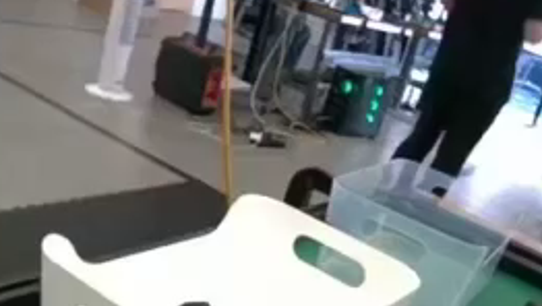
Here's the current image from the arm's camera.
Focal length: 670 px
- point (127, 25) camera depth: 3.82 meters
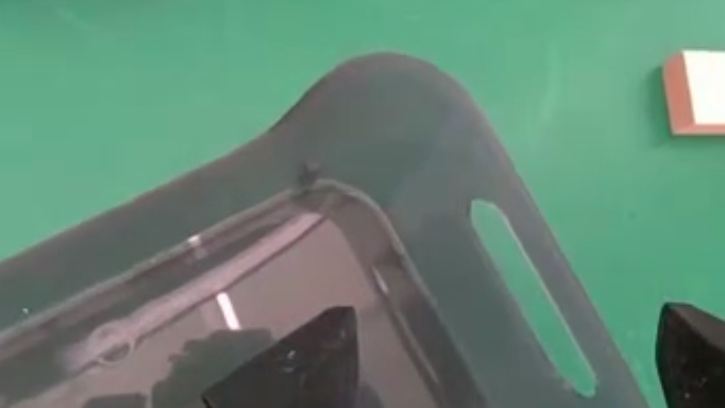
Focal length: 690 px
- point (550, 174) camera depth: 0.24 meters
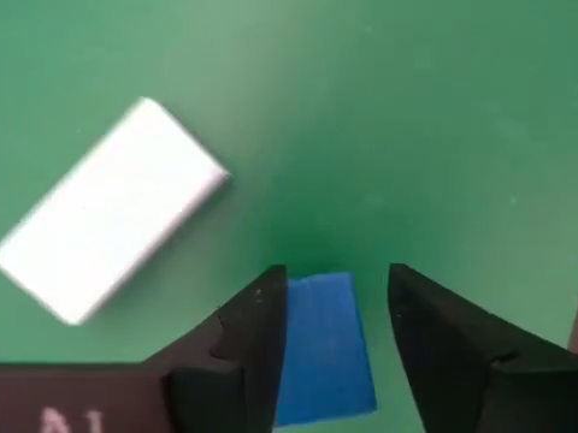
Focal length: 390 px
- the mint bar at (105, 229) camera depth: 0.10 meters
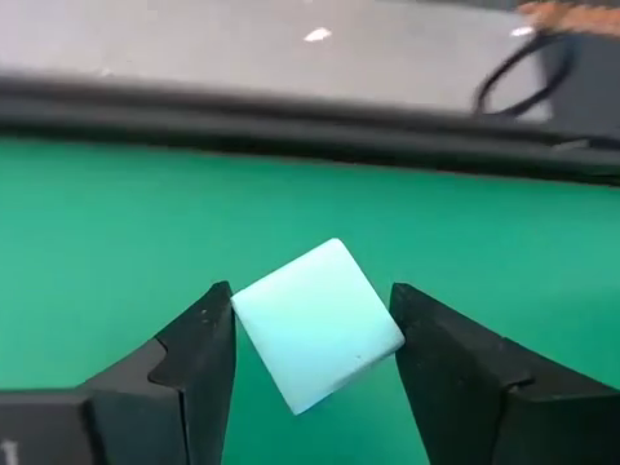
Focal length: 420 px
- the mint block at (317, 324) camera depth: 0.09 meters
